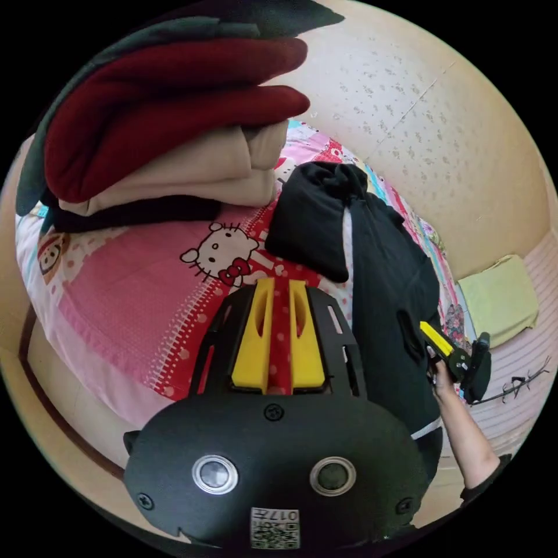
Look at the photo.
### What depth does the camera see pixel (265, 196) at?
Its depth is about 8.2 inches.

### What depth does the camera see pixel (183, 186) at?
Its depth is about 5.3 inches.

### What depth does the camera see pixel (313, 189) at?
Its depth is about 12.6 inches.

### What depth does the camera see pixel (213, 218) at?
Its depth is about 7.9 inches.

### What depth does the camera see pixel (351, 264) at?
Its depth is about 10.4 inches.

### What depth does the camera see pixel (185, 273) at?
Its depth is about 5.8 inches.

